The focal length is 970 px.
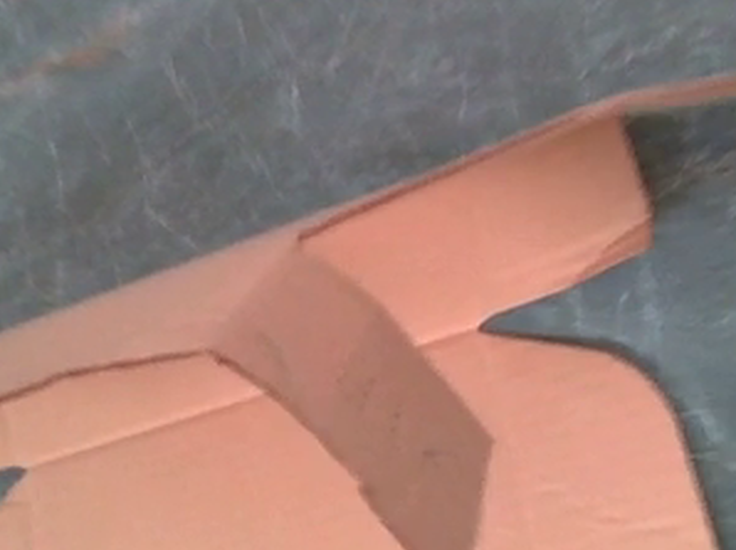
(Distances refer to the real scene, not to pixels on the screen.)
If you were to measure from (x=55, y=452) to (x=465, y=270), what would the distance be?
129 millimetres

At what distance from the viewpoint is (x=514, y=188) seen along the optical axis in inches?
9.18

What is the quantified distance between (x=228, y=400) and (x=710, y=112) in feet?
0.45

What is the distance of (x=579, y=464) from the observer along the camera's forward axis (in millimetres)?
218

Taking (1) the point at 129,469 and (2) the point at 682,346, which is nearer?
(2) the point at 682,346

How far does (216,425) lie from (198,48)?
0.354 feet

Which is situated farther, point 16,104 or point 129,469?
point 16,104

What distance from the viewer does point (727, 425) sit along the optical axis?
20.8 centimetres

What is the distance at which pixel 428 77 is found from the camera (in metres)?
0.25

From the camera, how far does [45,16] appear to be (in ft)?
0.99

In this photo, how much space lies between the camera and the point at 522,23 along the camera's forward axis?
241mm

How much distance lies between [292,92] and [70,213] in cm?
7.8

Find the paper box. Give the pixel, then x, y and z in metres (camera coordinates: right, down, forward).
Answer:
(586, 457), at (0.050, 0.041, 0.218)

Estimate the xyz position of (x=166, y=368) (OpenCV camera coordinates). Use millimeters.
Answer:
(-54, 25, 261)

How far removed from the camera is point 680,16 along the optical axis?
0.23 m

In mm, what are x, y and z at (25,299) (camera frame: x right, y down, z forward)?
(-101, 7, 288)

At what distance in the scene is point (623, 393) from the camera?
0.22 meters
